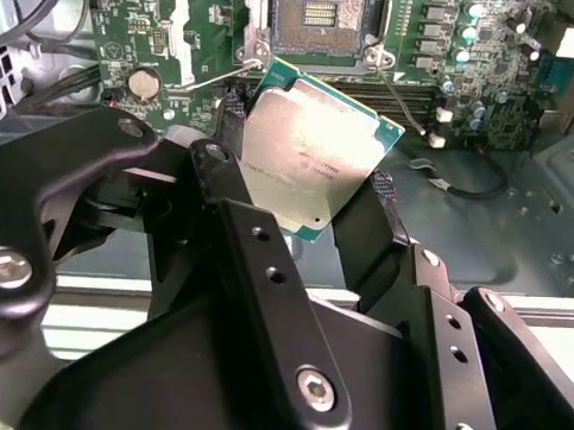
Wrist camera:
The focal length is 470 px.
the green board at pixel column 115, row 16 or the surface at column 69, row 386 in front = The surface at column 69, row 386
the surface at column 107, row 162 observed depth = 92 millimeters
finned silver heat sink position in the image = Can't see any finned silver heat sink
